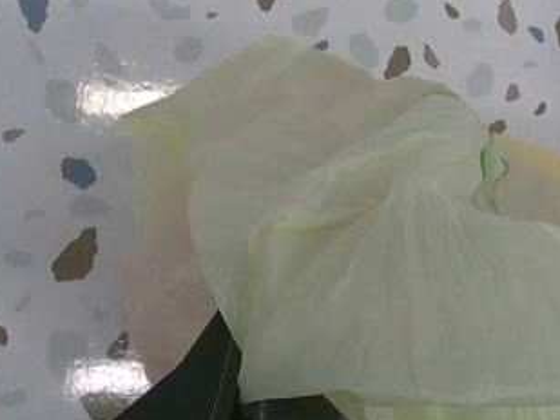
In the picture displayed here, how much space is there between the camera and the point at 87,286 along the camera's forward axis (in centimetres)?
30.7

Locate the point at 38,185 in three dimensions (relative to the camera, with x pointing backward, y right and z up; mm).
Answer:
(-300, -102, 10)

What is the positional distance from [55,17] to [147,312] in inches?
5.26

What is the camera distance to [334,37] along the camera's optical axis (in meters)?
0.346

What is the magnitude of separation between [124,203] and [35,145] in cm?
4.4

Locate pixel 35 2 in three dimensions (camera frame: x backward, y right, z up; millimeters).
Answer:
(-298, -104, 88)

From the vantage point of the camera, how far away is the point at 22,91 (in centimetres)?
29.7

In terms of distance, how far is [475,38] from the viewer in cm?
37.3

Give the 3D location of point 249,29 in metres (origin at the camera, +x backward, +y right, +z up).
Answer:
(-0.331, -0.014, 0.085)

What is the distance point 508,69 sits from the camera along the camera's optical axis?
381 mm

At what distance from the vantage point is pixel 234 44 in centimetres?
32.9

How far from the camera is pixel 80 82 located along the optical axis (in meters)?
0.305

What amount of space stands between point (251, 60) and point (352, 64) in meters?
0.054

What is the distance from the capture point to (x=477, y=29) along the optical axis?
1.226 ft

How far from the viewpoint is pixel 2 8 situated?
29.4 centimetres

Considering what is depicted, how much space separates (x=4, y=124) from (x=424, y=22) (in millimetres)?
211
